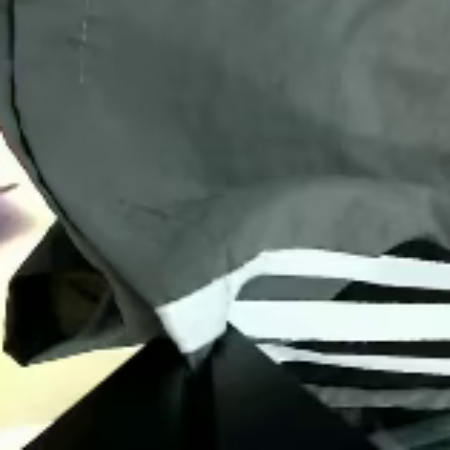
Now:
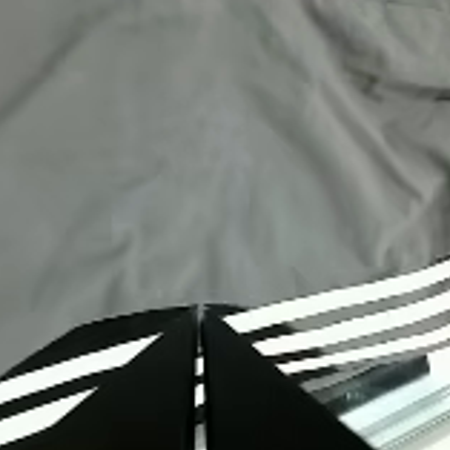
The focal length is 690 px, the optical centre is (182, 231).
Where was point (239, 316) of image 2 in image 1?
out of view
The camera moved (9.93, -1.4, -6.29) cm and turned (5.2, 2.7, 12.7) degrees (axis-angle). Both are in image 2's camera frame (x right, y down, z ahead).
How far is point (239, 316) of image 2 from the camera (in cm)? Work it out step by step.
Same point in image 1: out of view, so can't triangulate
Depth ≈ 36.6 cm
